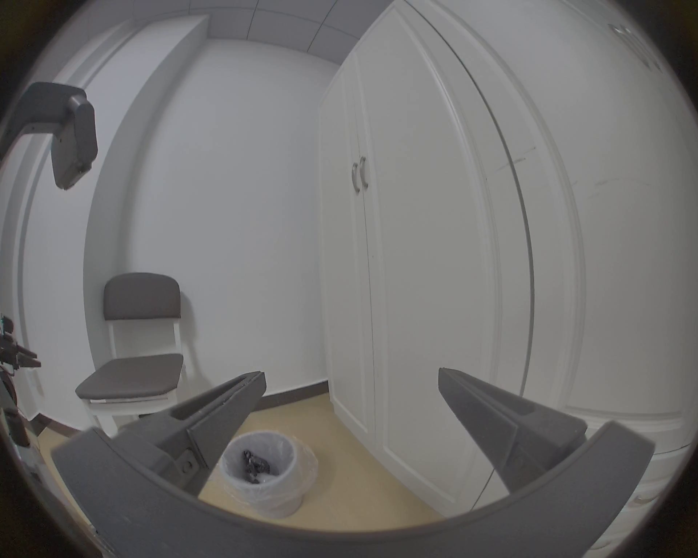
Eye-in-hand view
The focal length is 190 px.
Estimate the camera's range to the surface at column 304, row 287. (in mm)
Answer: That's 1070 millimetres.
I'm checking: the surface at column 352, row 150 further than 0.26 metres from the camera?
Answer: yes
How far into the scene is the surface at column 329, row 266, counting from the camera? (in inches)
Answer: Approximately 31.0 inches.
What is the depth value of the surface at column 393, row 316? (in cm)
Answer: It's about 46.7 centimetres away.
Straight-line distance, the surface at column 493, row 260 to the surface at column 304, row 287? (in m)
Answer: Looks like 0.954 metres.
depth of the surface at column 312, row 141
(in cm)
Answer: 111.2 centimetres or so.
